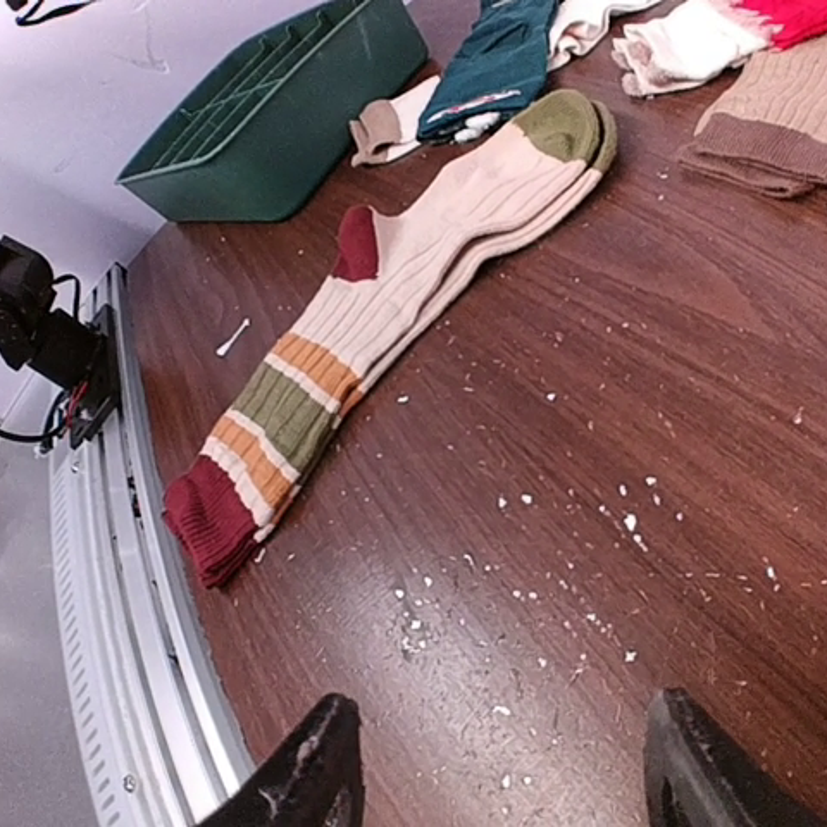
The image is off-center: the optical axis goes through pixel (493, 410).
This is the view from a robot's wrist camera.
What are the camera-frame x, y, z coordinates of the cream ribbed knitted sock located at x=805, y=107, in millimetres? The axes are x right, y down, z forward.
Answer: (146, -142, 223)
Quick one: the white scrap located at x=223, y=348 relative to the gripper fingertips, in millimetres, axes x right, y down, z forward?
Answer: (-184, -95, 273)
